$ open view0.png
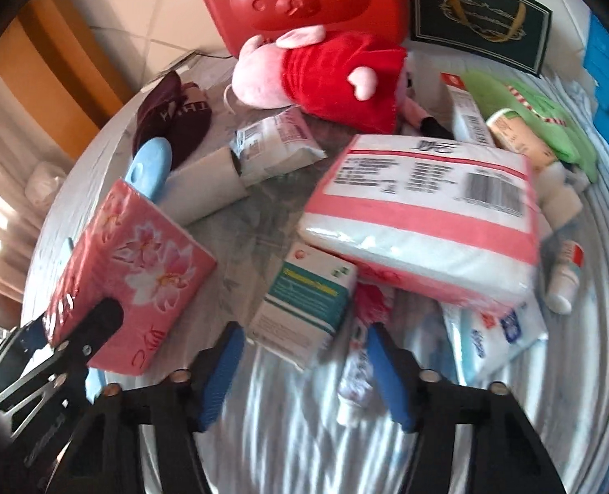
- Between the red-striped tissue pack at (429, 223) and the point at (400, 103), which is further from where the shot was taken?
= point at (400, 103)
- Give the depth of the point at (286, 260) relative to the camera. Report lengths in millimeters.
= 131
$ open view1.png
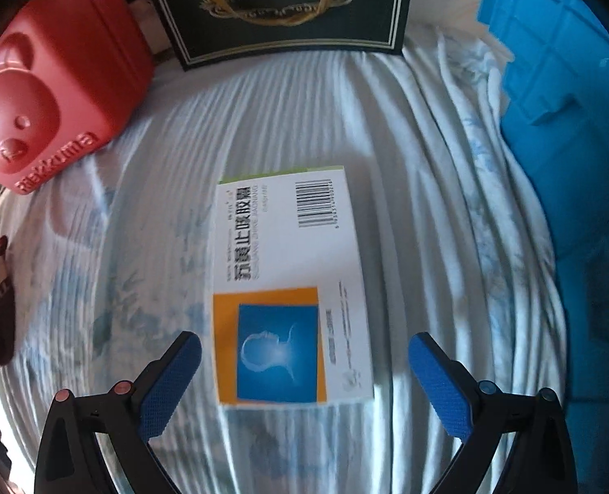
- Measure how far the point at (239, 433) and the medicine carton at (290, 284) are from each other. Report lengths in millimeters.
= 97
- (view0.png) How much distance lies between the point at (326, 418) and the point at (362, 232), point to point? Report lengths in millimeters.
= 106
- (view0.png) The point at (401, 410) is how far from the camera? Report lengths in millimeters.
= 65
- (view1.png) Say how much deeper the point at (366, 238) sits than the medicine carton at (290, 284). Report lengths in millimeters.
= 22
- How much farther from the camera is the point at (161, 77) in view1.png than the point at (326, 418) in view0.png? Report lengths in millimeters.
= 126
